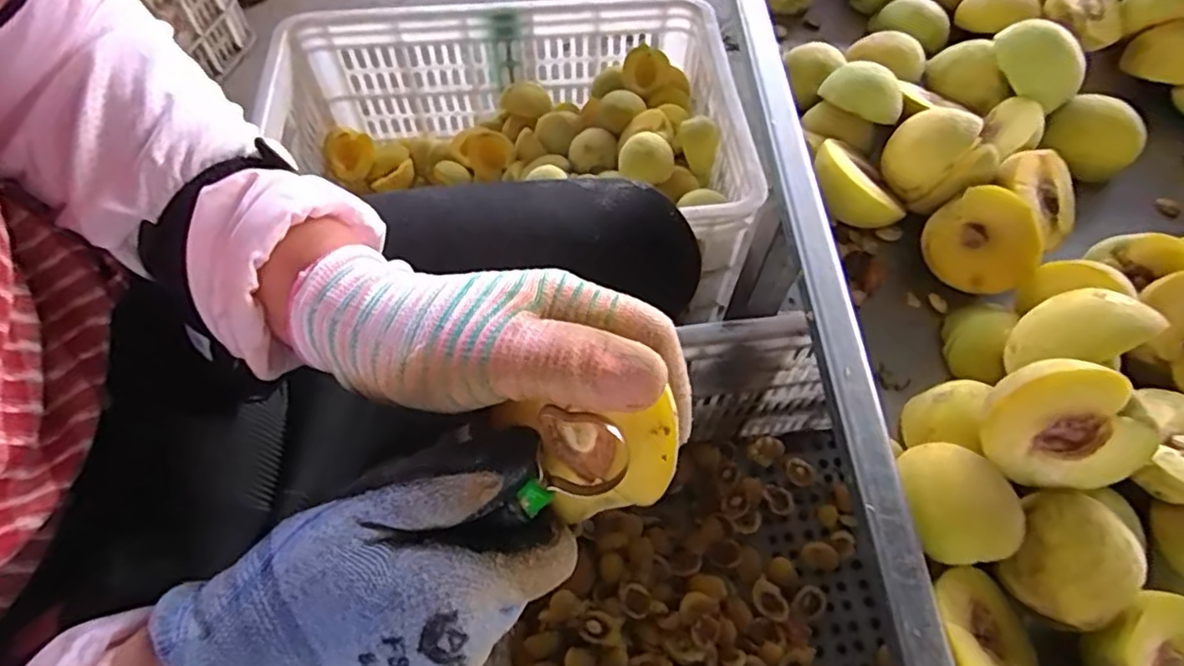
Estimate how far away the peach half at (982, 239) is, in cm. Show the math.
Edges: (920, 239), (1044, 239)
True span ≈ 8.0 cm
Span in the image = 1044 - 920 = 124 px
Focal length ≈ 640 px
Distance = focal length * true span / span in the image = 640 * 8.0 / 124 = 41.3 cm
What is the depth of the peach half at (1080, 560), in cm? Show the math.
Edges: (1025, 520), (1145, 581)
True span ≈ 6.4 cm
Span in the image = sqrt((1145 - 1025)^2 + (581 - 520)^2) = 135 px
Distance = focal length * true span / span in the image = 640 * 6.4 / 135 = 30.3 cm
